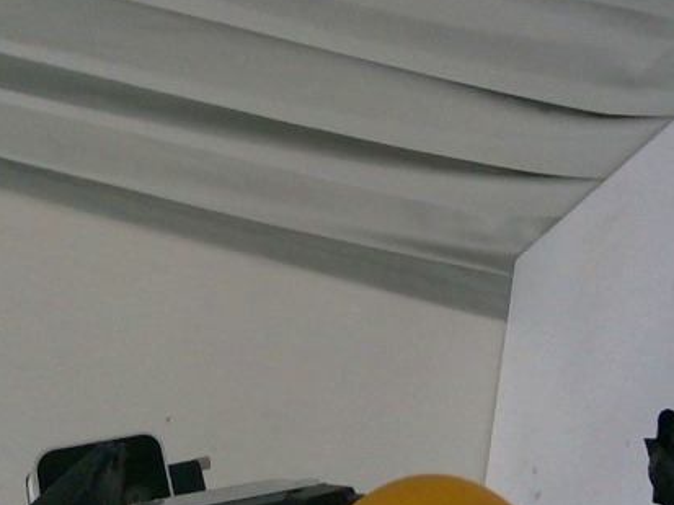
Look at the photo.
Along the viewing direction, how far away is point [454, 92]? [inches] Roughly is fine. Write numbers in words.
Twenty-three inches.

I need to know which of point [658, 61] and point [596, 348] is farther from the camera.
Point [596, 348].

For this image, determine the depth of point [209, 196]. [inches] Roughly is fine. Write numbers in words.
Thirty-four inches.

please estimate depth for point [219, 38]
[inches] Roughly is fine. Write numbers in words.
Twenty-two inches.

